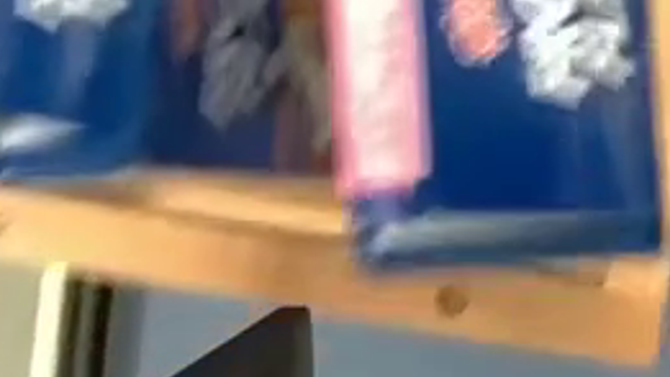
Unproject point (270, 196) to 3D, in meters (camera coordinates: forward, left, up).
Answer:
(0.237, 0.017, -0.002)

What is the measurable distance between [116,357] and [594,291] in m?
0.301

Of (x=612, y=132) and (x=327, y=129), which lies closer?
(x=612, y=132)

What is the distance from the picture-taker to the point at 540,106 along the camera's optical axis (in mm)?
96

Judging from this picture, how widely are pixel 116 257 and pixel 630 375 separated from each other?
0.239m

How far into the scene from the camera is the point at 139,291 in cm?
44.0

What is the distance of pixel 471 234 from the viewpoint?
0.325 feet

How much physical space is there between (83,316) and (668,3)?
0.341 metres

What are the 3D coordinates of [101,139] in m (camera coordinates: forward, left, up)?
(0.115, 0.031, 0.007)

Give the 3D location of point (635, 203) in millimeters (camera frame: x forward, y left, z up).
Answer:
(97, -36, -2)

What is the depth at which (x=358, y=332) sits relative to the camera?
405 mm

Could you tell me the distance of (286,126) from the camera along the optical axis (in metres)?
0.168

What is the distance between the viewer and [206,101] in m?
0.134

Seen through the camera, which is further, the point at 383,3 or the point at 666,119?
the point at 666,119

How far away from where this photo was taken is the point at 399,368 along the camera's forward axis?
399mm

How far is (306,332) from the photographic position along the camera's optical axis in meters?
0.102

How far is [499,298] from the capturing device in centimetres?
21.7

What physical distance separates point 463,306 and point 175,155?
0.116 meters

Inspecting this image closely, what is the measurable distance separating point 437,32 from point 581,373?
1.026 ft

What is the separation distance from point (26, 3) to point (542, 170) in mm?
69

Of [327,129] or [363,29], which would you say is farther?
[327,129]
